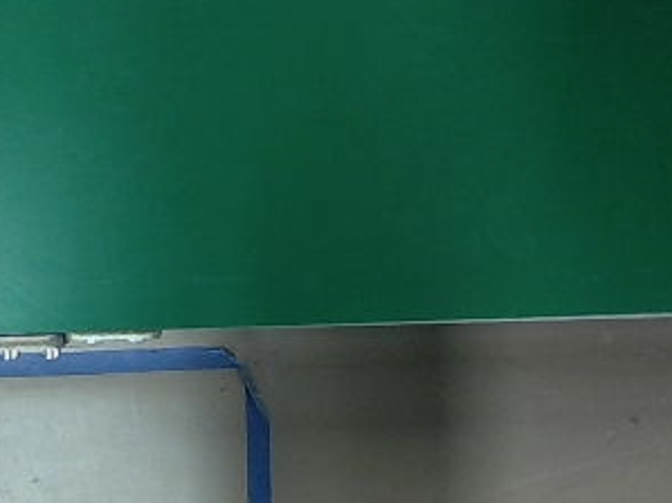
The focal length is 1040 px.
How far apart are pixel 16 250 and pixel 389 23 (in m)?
0.150

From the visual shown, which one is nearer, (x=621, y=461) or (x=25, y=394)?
(x=25, y=394)

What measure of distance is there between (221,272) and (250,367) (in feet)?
0.274

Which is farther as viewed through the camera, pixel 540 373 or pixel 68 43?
pixel 540 373

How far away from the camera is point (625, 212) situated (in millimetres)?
382

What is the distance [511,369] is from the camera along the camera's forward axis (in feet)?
1.479

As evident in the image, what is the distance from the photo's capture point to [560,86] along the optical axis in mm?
378

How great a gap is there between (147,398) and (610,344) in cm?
19.7

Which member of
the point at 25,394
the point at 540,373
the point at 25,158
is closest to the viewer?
the point at 25,158

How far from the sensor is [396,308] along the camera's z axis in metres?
0.372

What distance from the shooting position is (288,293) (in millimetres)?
367

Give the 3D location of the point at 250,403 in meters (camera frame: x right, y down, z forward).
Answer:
(-0.036, 0.064, 0.438)

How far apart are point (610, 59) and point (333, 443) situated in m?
0.185

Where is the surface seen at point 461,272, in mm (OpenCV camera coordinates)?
(44, 8, 375)

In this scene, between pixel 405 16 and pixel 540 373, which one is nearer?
pixel 405 16

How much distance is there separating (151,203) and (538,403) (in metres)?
0.194

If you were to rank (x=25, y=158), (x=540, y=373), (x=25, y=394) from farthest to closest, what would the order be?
(x=540, y=373) > (x=25, y=394) > (x=25, y=158)

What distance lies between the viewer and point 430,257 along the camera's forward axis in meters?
0.373

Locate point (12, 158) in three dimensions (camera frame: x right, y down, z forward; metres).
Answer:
(-0.111, -0.033, 0.355)

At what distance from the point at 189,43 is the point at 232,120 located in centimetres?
2.9

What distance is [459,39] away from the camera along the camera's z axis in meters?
0.372

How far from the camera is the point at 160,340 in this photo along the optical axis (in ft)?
1.416

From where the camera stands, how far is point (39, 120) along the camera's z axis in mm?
355
